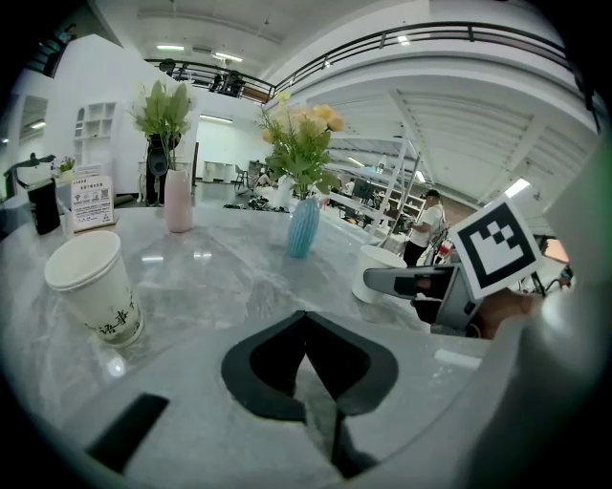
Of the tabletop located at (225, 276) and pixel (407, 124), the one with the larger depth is pixel (407, 124).
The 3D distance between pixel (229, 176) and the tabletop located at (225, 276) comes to 5.42 m.
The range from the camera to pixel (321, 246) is 0.37 m.
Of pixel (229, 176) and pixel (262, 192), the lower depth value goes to pixel (262, 192).
